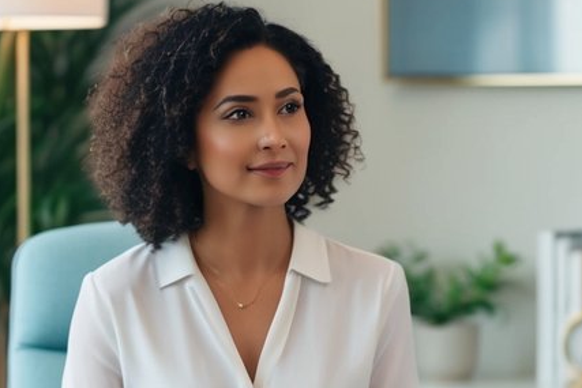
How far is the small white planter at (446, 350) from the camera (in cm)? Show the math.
Edge pixels: (415, 350), (479, 350)
True size ≈ 12.6 cm
Size in the image = 479 - 415 = 64 px
Focal length ≈ 1980 px
Depth = focal length × true size / size in the image = 1980 × 12.6 / 64 = 389.8 cm
